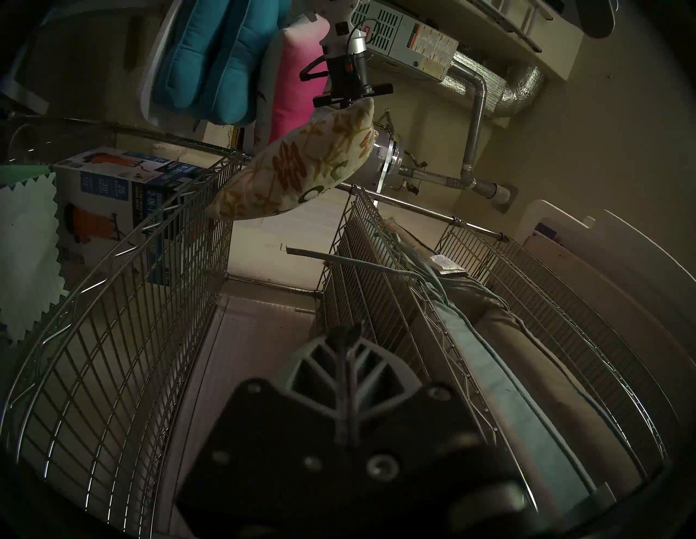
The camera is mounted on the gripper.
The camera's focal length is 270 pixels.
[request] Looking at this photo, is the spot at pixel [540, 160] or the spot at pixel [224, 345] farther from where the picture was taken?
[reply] the spot at pixel [540, 160]
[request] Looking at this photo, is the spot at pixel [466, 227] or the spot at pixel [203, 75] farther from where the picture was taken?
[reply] the spot at pixel [466, 227]
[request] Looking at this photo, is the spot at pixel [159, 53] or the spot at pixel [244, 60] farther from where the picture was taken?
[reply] the spot at pixel [244, 60]
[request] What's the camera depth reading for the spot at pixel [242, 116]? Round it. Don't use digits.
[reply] sixty-five centimetres
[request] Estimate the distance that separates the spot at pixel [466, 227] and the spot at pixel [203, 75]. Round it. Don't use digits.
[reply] eighty-eight centimetres
